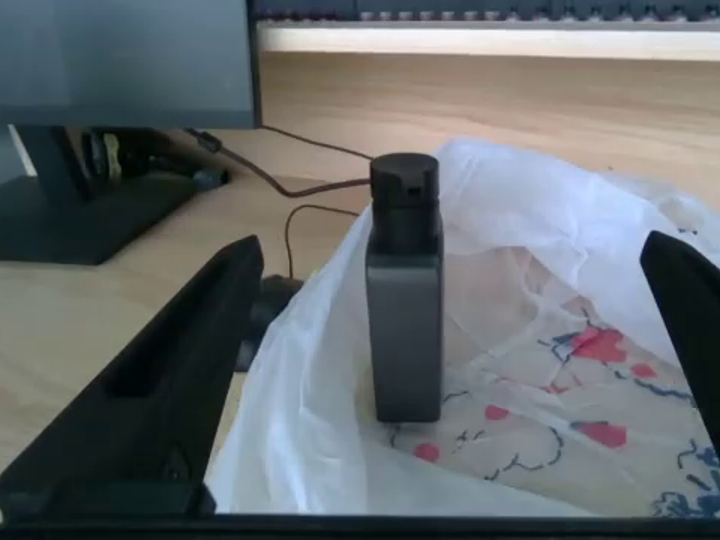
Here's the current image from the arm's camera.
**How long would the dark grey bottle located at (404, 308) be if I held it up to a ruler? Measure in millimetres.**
Estimated 142 mm.

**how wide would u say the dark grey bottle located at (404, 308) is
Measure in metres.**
0.035 m

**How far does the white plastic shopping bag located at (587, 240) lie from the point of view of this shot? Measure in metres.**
Roughly 0.359 m.

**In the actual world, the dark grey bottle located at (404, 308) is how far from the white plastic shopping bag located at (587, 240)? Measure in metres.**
They're about 0.184 m apart.

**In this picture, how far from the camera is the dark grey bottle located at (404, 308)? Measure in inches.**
Maybe 9.2 in.

